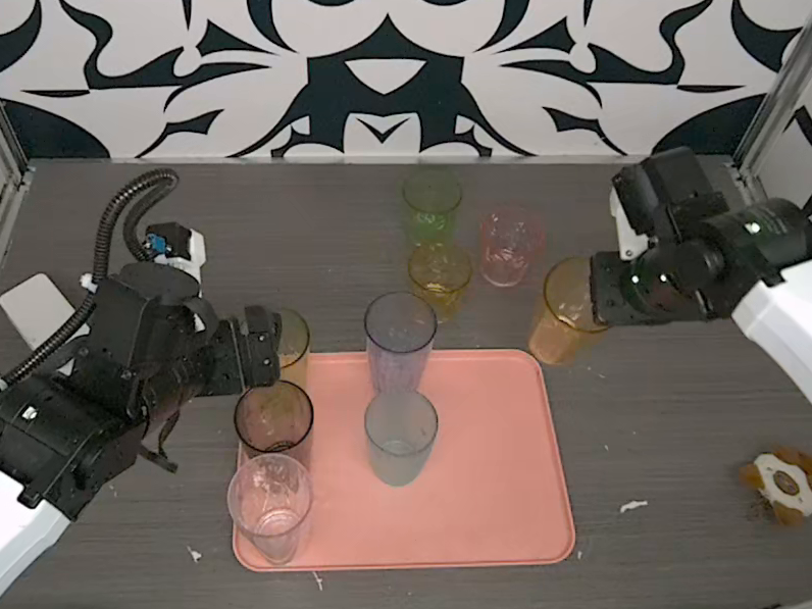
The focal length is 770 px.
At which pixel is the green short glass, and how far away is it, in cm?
(433, 196), 107.7 cm
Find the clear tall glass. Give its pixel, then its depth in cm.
(270, 494), 82.8 cm
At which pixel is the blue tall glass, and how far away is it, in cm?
(400, 337), 86.9 cm
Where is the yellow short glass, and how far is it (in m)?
(427, 272), 1.020 m
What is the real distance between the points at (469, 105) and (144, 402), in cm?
81.5
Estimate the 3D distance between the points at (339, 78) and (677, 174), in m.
0.655
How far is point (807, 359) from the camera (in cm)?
49.7
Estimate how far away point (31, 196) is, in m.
1.239
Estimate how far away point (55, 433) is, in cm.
47.5
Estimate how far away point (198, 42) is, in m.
1.122
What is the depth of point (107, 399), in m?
0.521
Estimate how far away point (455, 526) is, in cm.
87.0
